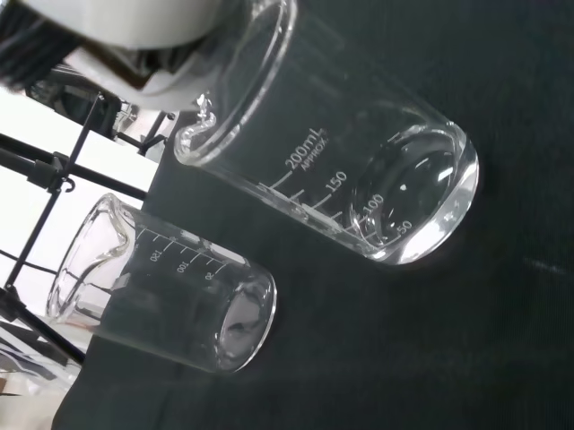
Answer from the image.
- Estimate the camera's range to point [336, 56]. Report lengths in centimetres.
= 17.7
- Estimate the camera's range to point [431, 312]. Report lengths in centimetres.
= 20.0
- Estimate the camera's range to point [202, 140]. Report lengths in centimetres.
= 18.0
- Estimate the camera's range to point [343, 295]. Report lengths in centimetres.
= 24.6
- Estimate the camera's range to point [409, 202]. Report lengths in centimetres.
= 20.2
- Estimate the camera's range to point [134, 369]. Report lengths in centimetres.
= 41.4
